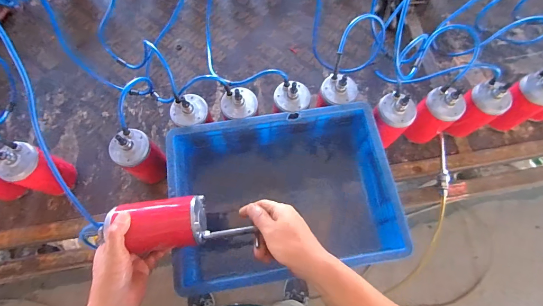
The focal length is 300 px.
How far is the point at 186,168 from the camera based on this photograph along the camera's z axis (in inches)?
24.65

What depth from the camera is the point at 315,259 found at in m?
0.41

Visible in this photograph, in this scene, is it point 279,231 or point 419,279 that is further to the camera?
point 419,279

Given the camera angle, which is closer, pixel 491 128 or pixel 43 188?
pixel 43 188

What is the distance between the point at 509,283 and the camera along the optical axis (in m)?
1.32

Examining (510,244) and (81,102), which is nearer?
(81,102)

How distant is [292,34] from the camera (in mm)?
835

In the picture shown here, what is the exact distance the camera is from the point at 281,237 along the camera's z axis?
0.43 m

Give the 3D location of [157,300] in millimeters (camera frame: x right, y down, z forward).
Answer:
(-489, 632, 1302)

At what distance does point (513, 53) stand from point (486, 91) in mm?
331

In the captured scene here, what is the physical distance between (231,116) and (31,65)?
0.59 m

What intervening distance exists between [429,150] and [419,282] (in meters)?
0.88

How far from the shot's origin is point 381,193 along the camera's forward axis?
577 millimetres

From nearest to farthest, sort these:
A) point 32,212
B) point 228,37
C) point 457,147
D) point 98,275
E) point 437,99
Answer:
point 98,275
point 437,99
point 32,212
point 457,147
point 228,37

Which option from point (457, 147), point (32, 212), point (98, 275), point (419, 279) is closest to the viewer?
point (98, 275)

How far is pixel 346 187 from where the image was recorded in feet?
3.00

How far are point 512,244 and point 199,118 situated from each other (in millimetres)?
1515

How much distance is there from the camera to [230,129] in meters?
0.61

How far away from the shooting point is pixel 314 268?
0.41 meters

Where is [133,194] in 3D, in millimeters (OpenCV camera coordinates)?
(-309, 93, 678)

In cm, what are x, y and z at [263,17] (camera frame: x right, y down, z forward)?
(-2.1, -37.6, 84.0)

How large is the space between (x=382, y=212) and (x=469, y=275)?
1.05 m

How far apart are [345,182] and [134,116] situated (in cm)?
61.1
